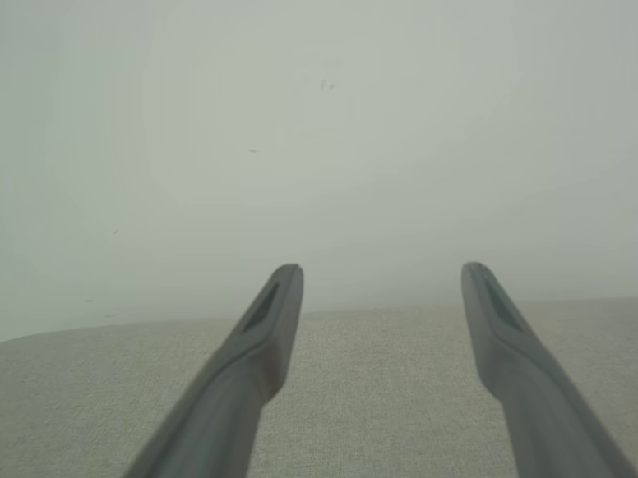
I'm trying to figure out how much farther back the spot at (114, 200) is than the spot at (589, 305). Any idea? Answer in a sentence. Compared with the spot at (589, 305), the spot at (114, 200) is farther from the lens by 0.185 m.
Length of the straight line joining the spot at (152, 34) and the spot at (114, 200)? Answer in a sentence. Measured in 3D, the distance from the spot at (152, 34) to the spot at (114, 200) is 0.235 m.
what is distance of the spot at (530, 11) to the camera
Answer in a sentence. The z-distance from the camera to the spot at (530, 11) is 0.521 m.
How far is the spot at (589, 305) away from the spot at (224, 204)? Answer in a sentence. The spot at (589, 305) and the spot at (224, 204) are 0.524 m apart.
